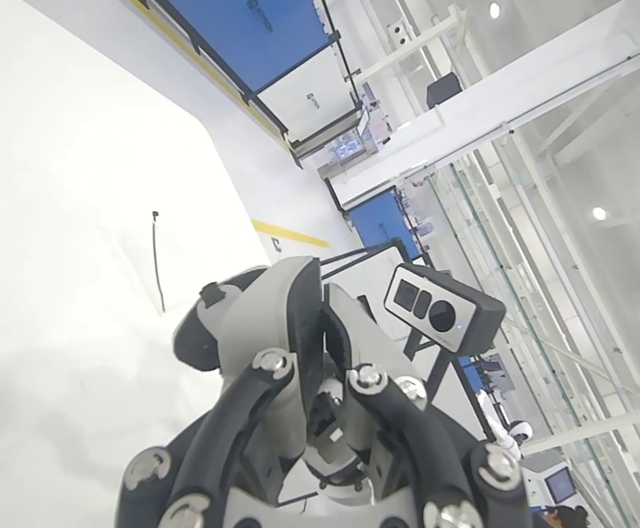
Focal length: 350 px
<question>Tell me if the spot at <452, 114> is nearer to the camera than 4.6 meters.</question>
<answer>Yes.</answer>
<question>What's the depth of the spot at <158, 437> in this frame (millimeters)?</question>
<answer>288 millimeters.</answer>
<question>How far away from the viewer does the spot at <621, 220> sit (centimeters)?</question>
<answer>336.9 centimeters.</answer>
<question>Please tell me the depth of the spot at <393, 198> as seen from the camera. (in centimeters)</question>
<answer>333.3 centimeters.</answer>
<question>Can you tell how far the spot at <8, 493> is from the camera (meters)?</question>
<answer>0.189 meters.</answer>
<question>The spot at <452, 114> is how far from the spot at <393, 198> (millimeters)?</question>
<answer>845 millimeters.</answer>
